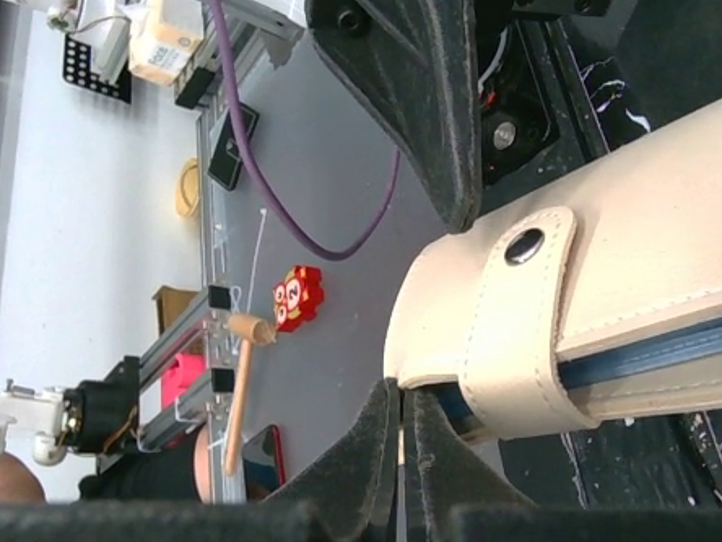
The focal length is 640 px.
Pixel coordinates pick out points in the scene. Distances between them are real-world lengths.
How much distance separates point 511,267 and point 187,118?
3.026 metres

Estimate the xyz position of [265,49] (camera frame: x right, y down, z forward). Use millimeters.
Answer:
(-121, -285, 850)

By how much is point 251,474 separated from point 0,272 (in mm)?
1835

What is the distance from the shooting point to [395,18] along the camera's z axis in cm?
15.5

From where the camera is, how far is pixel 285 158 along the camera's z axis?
74.6 centimetres

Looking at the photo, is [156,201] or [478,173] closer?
[478,173]

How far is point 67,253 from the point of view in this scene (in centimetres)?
233.2

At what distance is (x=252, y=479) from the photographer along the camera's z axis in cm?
67.6

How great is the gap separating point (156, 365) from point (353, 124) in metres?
0.505

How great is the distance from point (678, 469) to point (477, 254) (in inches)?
9.39

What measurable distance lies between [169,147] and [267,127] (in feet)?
7.106

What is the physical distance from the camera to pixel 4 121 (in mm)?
2422

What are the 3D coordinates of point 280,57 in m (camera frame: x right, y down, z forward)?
(-0.097, -0.259, 0.800)

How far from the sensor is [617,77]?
0.385 meters

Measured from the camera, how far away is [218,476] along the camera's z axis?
75.6 cm

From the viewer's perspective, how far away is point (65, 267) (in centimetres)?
230.3

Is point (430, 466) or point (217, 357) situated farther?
point (217, 357)

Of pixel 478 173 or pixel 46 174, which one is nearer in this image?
pixel 478 173

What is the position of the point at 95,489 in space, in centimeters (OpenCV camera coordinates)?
(-39.6, 32.5, 96.1)

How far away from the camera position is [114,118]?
2.723 metres

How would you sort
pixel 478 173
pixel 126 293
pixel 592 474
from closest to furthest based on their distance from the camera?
pixel 478 173 → pixel 592 474 → pixel 126 293

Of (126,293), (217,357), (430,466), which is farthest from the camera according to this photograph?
(126,293)

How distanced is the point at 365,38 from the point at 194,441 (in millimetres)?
788
